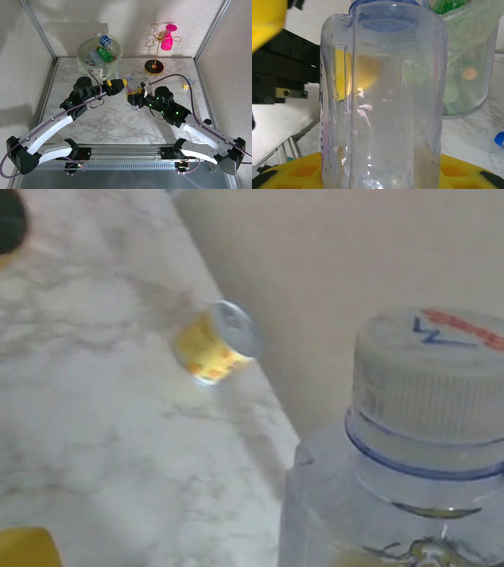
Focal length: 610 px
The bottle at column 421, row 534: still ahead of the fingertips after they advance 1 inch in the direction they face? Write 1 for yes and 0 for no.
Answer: 0
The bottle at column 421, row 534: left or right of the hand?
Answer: right
